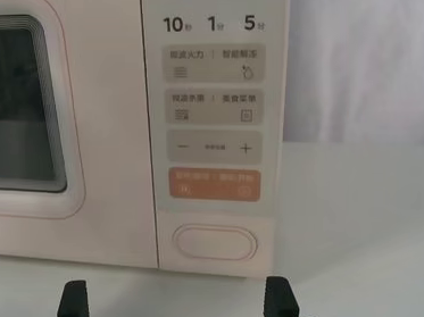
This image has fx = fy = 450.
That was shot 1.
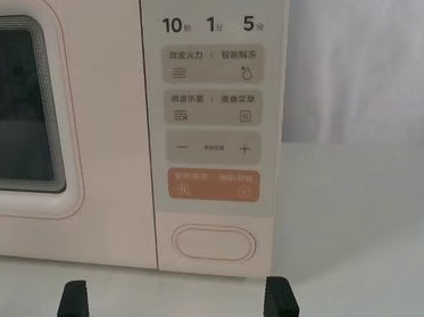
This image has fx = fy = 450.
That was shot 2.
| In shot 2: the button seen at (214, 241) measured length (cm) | 5.7 |
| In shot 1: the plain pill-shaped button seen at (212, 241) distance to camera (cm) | 30.8 |
